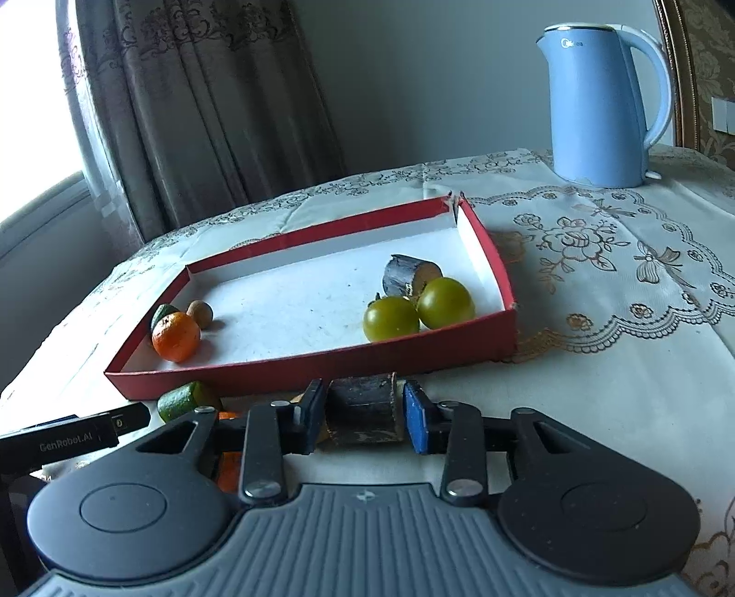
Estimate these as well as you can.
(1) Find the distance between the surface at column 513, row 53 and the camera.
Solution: 30.2 inches
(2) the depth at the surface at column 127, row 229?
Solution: 29.2 inches
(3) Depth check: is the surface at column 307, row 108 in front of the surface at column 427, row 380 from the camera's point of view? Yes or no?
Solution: no
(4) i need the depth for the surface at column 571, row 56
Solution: 11.3 inches
